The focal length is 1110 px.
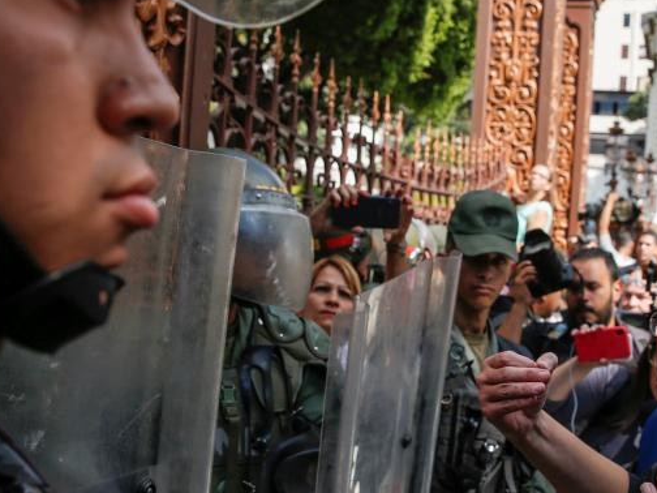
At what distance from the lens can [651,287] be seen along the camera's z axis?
862cm

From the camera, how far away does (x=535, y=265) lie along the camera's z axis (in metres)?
5.10

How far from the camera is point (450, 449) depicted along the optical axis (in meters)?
3.93

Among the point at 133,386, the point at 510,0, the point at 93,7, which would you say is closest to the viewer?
the point at 93,7

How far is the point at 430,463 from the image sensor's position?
10.0 feet

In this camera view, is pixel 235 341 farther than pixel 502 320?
No

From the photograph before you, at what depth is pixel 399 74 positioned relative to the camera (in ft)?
58.4

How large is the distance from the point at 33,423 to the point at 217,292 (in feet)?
1.19

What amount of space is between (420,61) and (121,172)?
56.1 feet

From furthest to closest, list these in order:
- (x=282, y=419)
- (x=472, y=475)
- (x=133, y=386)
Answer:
(x=472, y=475)
(x=282, y=419)
(x=133, y=386)

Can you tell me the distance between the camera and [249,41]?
455cm

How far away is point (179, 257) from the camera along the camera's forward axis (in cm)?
178

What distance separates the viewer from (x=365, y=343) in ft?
7.57

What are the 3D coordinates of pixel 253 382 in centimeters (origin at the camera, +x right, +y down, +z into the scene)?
(-21, 39, 323)

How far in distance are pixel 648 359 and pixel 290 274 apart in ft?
5.35

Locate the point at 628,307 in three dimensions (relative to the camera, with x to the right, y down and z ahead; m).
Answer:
(1.97, 0.40, 7.10)

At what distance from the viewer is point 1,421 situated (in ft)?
5.16

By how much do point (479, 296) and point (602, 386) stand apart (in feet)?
1.96

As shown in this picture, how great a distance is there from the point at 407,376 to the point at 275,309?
2.32 ft

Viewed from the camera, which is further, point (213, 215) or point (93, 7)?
point (213, 215)

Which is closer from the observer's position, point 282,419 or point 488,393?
point 488,393

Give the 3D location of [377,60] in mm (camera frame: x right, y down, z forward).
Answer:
(784, -2936, 17531)

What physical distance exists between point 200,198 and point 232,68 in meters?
2.68
